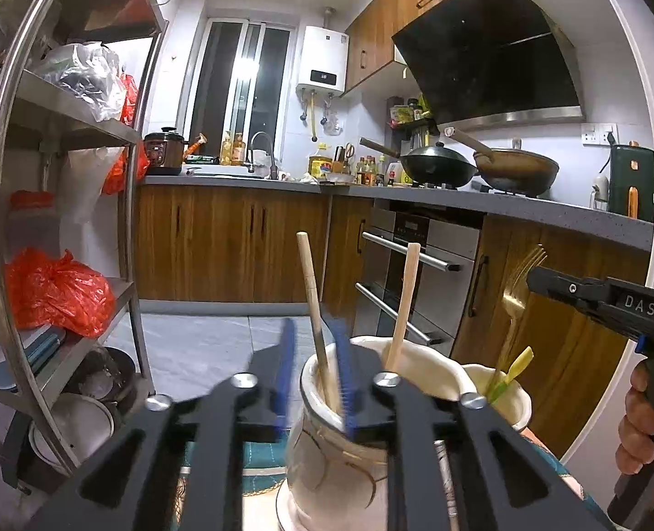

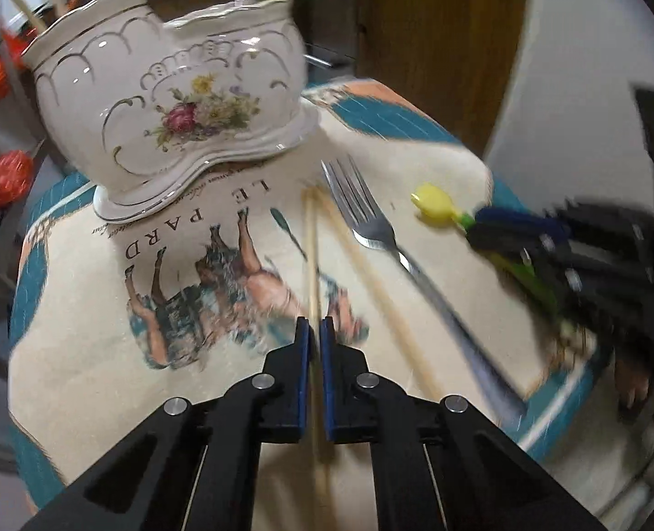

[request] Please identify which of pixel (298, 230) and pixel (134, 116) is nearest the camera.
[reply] Pixel (134, 116), it seems.
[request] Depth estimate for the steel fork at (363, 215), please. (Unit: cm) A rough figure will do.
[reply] The camera is 17 centimeters from the steel fork at (363, 215).
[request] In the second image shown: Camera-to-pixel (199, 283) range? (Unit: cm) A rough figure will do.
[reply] 14 centimeters.
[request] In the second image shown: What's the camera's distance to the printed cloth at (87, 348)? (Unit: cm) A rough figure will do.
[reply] The depth is 12 centimeters.
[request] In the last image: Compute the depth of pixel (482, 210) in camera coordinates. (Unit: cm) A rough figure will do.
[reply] That's 15 centimeters.
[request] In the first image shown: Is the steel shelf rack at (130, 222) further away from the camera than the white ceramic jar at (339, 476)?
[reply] yep
